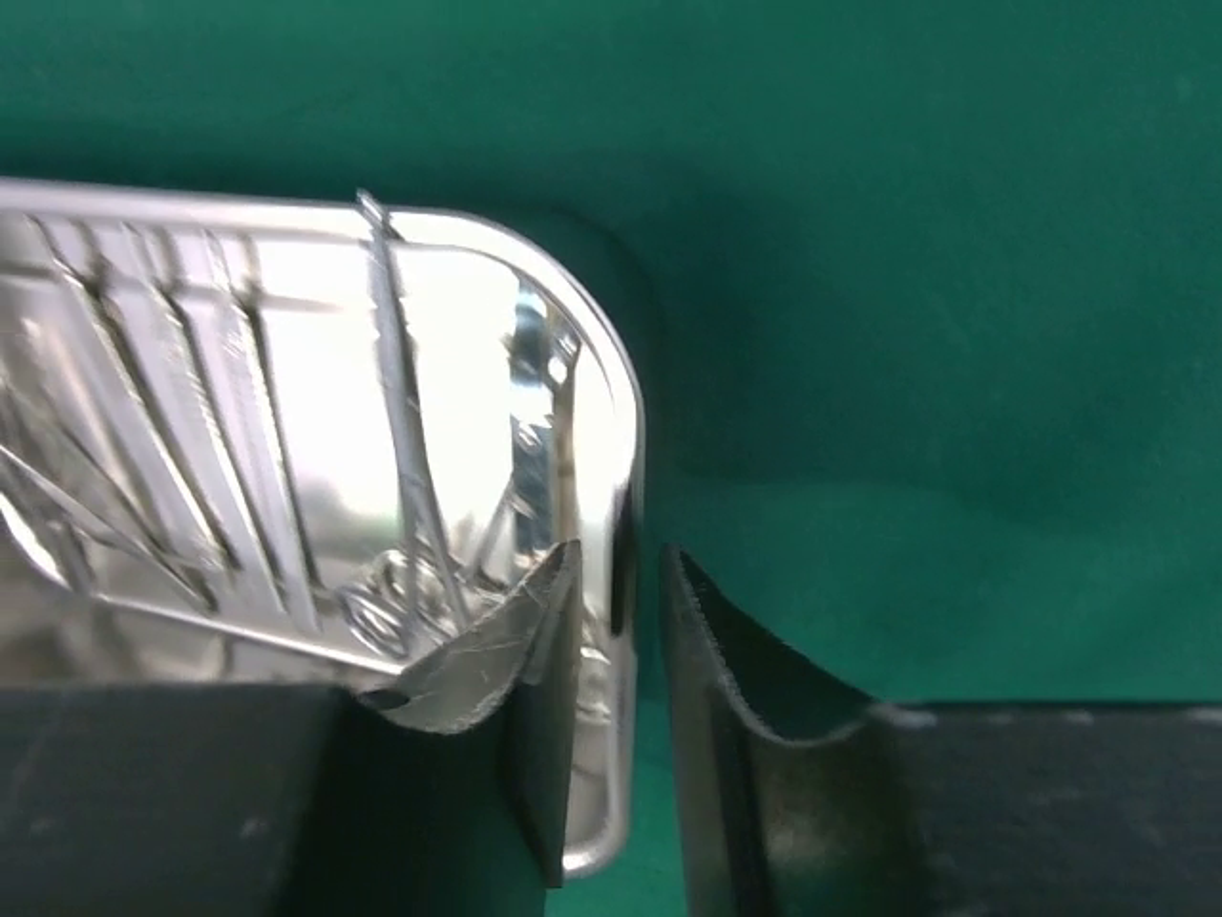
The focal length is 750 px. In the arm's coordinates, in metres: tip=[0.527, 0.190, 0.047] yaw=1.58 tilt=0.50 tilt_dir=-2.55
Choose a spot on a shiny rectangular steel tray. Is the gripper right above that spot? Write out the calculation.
Shiny rectangular steel tray: at (201, 476)
Spot straight below the gripper: (620, 558)
Gap right in the image ≈ -0.124 m
Gap up in the image ≈ -0.009 m (measured in the arm's xy plane; from this camera angle, the point appears above the landing spot)
Image right, in the arm's axes = (cos(yaw), sin(yaw)) = (cos(1.58), sin(1.58)) = (-0.009, 1.000)
Image up, in the arm's axes = (-sin(yaw), cos(yaw)) = (-1.000, -0.009)
Move = gap right × image right + gap up × image up = -0.124 × (-0.009, 1.000) + (-0.009) × (-1.000, -0.009) = (0.010, -0.124) m
Goal = tip + move = (0.527, 0.190) + (0.010, -0.124) = (0.537, 0.066) m
Distance to move = √(0.010² + (-0.124)²) = 0.124 m
Lined up (within 0.02 m)? 0.124 ≥ 0.02, so no
